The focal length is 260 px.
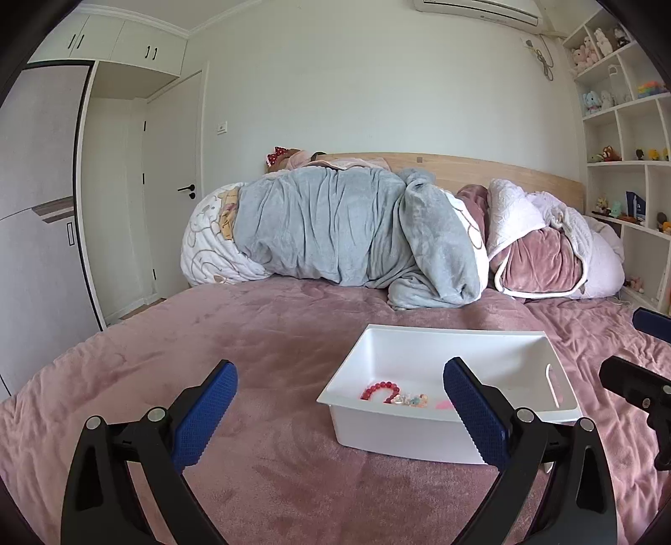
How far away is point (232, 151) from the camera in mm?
1461

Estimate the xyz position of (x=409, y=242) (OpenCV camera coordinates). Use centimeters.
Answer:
(19.6, -12.9, 67.7)

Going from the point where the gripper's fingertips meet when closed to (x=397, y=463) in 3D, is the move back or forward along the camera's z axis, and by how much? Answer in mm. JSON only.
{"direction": "forward", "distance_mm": 126}

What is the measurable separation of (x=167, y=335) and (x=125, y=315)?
206.3cm

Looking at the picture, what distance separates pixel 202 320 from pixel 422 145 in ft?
4.212

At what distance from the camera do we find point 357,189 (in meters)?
0.821

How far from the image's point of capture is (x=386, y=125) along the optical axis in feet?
3.841

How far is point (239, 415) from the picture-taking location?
13.63 inches

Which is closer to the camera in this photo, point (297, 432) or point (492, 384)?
point (297, 432)

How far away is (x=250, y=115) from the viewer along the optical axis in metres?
1.340

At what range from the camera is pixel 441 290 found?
626 mm

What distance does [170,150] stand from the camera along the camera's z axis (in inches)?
62.42

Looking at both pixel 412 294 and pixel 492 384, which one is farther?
pixel 412 294

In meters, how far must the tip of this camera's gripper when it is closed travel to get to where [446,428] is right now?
0.172

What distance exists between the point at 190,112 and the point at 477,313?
7.433ft

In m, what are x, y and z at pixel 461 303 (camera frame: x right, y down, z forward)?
(0.330, 0.036, 0.633)

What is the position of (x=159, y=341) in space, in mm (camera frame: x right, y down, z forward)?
(-418, 122, 488)

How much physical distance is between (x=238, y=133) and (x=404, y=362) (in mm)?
1725

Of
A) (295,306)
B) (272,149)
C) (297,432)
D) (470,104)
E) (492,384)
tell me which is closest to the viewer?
(297,432)

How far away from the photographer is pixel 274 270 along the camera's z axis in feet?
3.013

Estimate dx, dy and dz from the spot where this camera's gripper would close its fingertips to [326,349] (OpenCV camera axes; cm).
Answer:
(-2.3, 9.1, 39.8)

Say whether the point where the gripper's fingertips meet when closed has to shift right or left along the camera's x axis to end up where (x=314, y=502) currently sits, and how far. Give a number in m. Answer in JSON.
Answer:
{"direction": "left", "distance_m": 0.026}

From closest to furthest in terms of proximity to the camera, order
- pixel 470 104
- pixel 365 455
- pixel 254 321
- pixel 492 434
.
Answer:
pixel 492 434 → pixel 365 455 → pixel 254 321 → pixel 470 104

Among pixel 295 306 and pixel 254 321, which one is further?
pixel 295 306

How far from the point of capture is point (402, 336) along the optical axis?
0.384m

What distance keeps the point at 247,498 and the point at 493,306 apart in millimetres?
657

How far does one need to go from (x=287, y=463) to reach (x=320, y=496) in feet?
0.215
